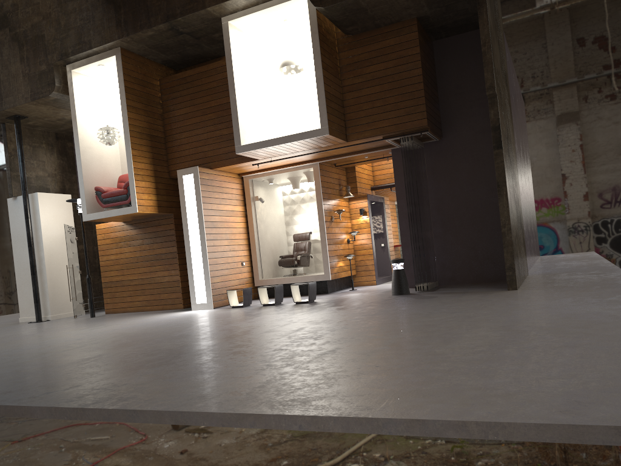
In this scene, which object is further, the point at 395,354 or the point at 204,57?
the point at 204,57

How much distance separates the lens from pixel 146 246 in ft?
42.1

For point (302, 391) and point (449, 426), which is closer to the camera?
point (449, 426)

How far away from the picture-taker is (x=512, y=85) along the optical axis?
555 inches

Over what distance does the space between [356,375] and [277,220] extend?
1044 cm

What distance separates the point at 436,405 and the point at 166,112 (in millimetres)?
11042

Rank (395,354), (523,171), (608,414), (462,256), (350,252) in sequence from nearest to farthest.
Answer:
(608,414), (395,354), (462,256), (350,252), (523,171)

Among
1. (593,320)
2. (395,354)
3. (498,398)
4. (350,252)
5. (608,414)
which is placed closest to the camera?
(608,414)

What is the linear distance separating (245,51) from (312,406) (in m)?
9.40

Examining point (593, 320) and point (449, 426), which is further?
point (593, 320)

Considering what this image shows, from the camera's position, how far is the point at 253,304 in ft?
38.4

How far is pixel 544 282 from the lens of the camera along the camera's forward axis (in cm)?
965

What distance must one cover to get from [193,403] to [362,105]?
803cm

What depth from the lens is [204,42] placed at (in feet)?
38.1

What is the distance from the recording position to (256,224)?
1314cm

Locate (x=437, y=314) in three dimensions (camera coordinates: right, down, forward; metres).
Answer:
(1.63, 0.69, 6.90)

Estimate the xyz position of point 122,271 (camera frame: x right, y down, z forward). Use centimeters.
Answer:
(-463, 29, 1320)

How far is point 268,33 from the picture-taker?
36.9 ft

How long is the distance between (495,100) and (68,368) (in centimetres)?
744

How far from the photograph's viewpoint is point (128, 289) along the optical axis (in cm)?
1314

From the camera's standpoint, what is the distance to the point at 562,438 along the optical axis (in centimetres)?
253

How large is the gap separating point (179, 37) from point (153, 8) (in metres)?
0.77

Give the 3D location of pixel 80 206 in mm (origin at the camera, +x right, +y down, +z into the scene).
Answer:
(-5460, -1263, 12744)
